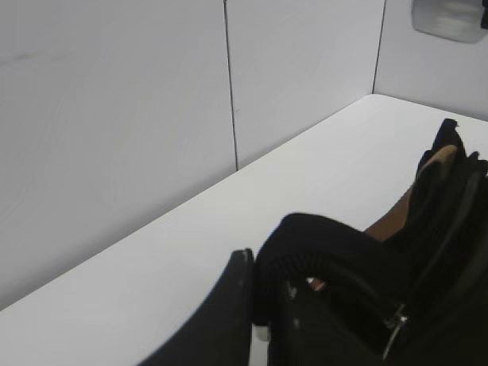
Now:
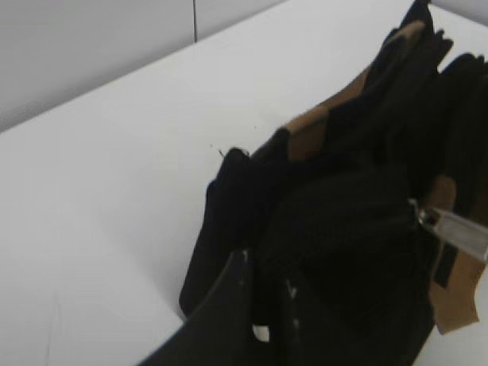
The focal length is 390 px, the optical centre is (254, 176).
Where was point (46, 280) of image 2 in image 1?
out of view
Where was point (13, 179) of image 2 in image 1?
[69, 323]
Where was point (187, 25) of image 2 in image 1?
[229, 159]
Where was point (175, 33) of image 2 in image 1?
[218, 167]
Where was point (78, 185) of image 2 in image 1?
[130, 325]
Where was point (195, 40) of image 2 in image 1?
[237, 170]
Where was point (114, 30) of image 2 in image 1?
[166, 172]
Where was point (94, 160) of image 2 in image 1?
[146, 297]
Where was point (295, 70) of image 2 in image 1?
[333, 190]
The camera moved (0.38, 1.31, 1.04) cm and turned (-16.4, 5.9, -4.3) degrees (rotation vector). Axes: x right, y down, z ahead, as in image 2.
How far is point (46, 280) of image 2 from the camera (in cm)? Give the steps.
Same point in image 1: out of view, so can't triangulate
Depth by eye ≈ 31.6 cm
